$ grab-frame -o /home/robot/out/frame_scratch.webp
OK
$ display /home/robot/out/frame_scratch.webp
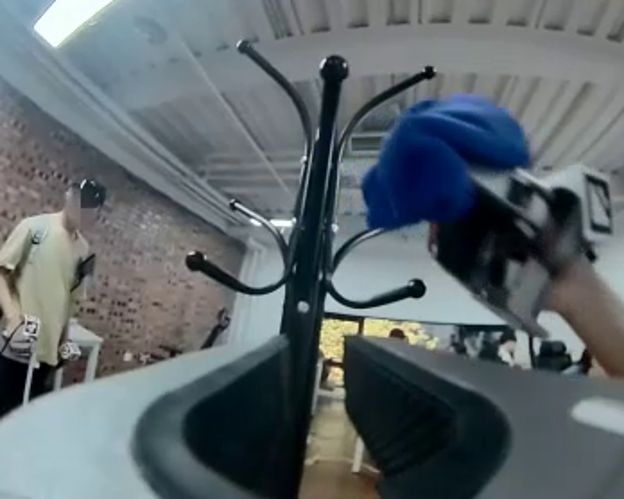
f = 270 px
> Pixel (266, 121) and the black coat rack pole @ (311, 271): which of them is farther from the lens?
I'd go with pixel (266, 121).
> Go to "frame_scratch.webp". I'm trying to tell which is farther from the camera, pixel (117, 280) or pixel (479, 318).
My answer is pixel (479, 318).
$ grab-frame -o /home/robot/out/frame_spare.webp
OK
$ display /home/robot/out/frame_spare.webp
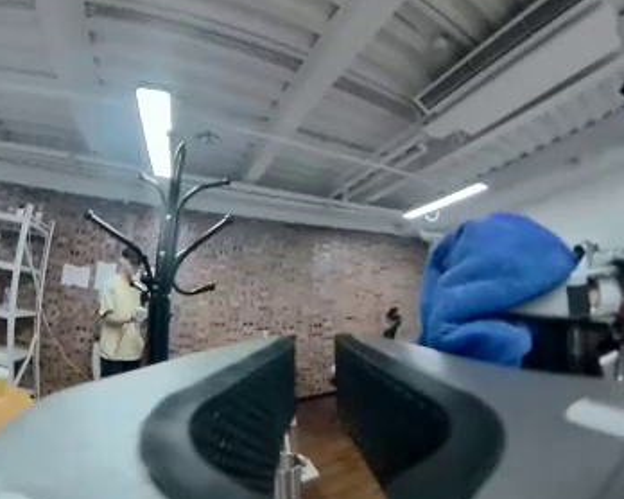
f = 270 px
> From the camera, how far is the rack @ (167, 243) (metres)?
Looks like 0.59 m.
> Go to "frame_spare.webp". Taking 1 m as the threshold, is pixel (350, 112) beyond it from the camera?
Yes.
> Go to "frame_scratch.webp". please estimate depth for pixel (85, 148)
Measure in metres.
Its depth is about 1.85 m.
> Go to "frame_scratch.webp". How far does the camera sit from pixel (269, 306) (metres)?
Roughly 4.37 m from the viewpoint.
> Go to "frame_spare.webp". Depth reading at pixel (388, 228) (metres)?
Approximately 4.26 m.
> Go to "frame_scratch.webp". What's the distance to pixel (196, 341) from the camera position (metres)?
Approximately 3.66 m.
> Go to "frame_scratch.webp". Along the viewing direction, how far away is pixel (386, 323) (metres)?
The depth is 4.08 m.
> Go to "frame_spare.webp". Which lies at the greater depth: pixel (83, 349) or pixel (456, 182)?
The more distant is pixel (456, 182).
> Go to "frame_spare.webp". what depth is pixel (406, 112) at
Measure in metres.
I'd estimate 2.10 m.
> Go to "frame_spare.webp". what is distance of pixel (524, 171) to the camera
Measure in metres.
I'd estimate 2.78 m.
